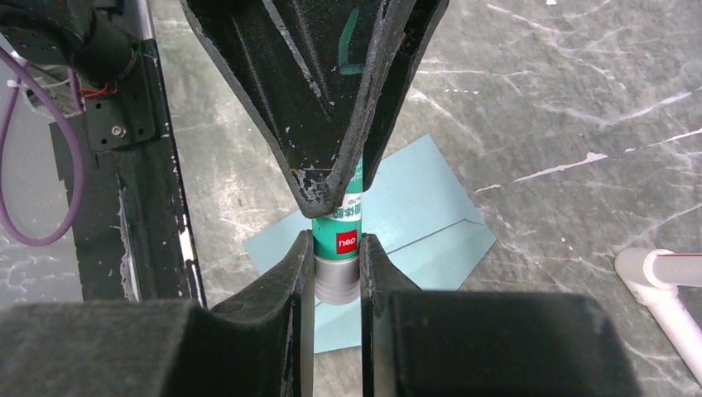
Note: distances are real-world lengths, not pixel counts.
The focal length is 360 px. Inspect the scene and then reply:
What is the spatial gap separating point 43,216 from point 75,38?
7.73 inches

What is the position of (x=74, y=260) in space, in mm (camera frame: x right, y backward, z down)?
(-293, -367, 65)

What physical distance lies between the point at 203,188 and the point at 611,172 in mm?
421

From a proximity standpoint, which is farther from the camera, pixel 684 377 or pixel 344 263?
pixel 684 377

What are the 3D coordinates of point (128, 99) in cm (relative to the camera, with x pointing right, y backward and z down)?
(-24.4, -38.0, -10.4)

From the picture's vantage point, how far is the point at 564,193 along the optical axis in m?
0.362

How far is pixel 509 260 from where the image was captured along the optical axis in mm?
355

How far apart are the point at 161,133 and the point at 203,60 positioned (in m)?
0.092

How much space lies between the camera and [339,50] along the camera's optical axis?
9.7cm

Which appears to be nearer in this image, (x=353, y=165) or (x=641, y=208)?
(x=353, y=165)

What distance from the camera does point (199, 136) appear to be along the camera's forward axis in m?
0.383

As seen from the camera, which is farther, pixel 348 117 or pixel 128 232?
pixel 128 232

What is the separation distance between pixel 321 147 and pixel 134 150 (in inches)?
13.97

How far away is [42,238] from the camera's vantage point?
1.212 ft

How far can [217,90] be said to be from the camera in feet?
1.277

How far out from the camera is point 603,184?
0.361 meters

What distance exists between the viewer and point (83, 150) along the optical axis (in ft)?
1.246

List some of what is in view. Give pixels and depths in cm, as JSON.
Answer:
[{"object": "green glue stick", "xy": [338, 240], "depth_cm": 13.1}]
